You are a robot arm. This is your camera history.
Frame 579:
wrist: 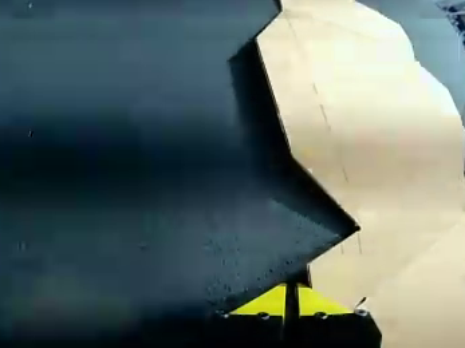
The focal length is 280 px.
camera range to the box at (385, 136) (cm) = 16.2
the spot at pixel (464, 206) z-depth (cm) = 20.3
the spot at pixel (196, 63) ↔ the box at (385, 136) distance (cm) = 12.5
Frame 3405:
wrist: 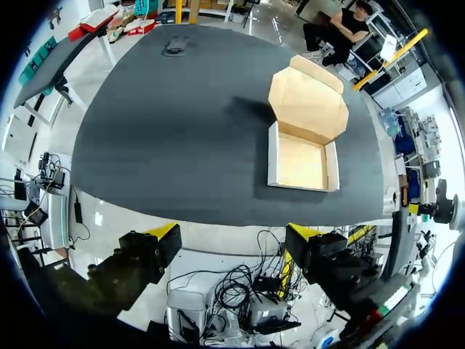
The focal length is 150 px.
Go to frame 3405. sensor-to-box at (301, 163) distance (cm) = 35.7
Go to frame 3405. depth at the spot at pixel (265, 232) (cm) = 105.1
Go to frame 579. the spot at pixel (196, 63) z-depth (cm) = 11.9
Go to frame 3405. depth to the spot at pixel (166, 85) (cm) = 32.1
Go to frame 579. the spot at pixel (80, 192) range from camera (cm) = 8.6
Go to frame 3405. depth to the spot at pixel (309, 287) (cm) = 106.8
